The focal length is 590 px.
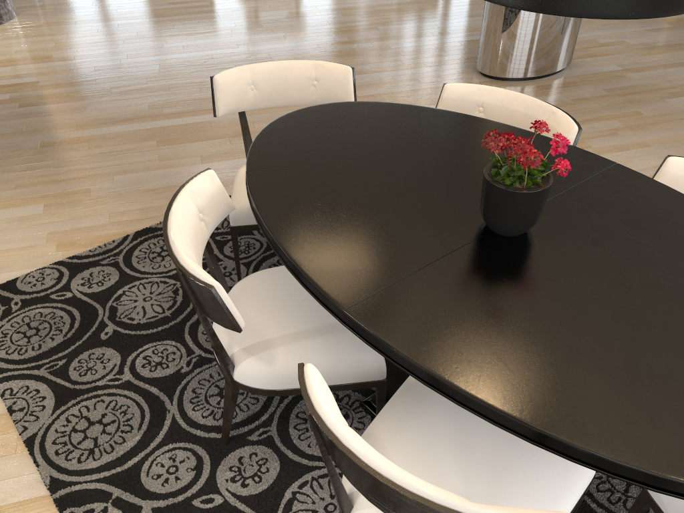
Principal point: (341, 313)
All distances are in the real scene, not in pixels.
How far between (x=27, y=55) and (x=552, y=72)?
4337mm

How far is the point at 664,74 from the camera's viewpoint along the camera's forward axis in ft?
15.3

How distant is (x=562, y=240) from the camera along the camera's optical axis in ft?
5.49

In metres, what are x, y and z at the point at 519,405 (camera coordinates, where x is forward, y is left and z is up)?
(1.24, -0.37, -0.19)

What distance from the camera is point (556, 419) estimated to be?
1.21 m

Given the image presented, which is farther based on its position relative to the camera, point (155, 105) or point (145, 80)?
point (145, 80)

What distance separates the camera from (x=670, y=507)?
1491mm

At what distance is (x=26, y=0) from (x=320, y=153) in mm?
5980

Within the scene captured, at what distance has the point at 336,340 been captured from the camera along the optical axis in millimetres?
1839

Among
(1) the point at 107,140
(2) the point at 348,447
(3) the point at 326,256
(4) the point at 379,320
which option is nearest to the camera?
(2) the point at 348,447

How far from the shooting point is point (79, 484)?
1.94 m

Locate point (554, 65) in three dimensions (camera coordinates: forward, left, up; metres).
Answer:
(4.55, -1.64, 1.91)

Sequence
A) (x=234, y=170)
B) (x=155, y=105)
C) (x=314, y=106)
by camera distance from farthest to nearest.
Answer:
(x=155, y=105)
(x=234, y=170)
(x=314, y=106)

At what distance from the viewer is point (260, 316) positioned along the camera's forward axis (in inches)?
76.2

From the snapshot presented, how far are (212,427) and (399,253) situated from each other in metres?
0.98

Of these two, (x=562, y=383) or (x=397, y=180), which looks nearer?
(x=562, y=383)

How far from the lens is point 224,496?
1.91 meters

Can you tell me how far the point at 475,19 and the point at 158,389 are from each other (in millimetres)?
5088

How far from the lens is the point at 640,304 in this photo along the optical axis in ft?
4.82

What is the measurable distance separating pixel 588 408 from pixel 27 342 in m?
2.19

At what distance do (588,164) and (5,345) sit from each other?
2349mm

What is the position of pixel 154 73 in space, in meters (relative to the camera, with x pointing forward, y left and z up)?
(4.70, 1.49, 1.91)

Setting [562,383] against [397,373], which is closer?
[562,383]
